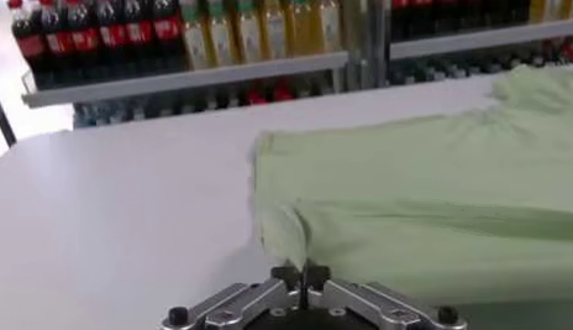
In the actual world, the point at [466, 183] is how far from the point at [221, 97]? 108 cm.
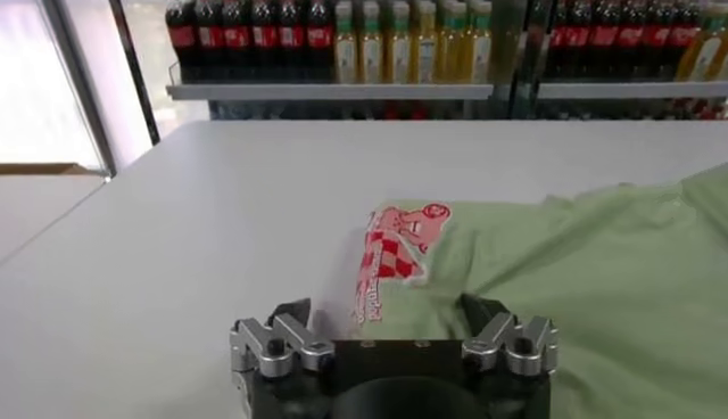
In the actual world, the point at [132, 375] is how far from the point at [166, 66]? 170 cm.
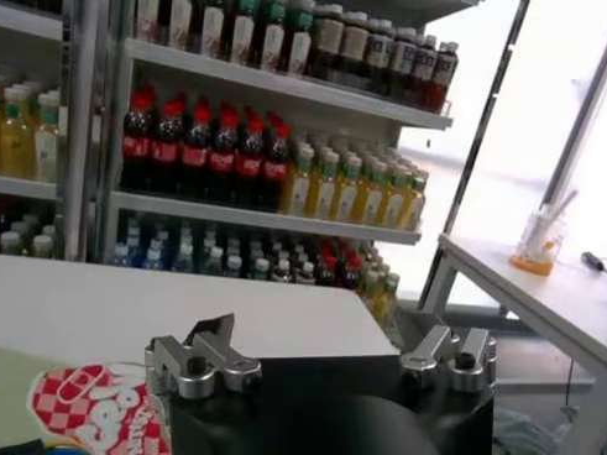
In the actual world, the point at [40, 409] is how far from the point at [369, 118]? 136 cm.
